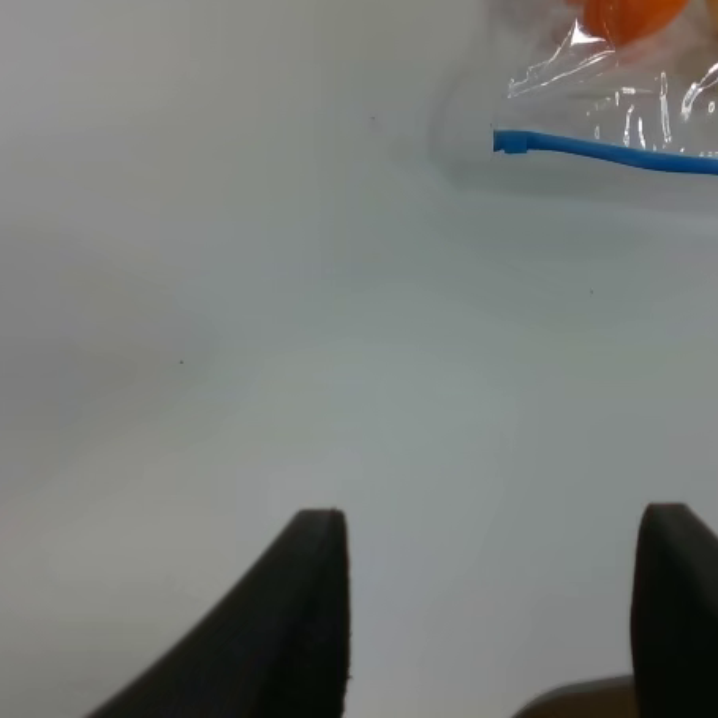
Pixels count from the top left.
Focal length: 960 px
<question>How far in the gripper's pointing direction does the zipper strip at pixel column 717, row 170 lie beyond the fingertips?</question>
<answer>About 40.4 centimetres.</answer>
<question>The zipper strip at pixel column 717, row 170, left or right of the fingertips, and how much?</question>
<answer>12.9 centimetres to the right.</answer>
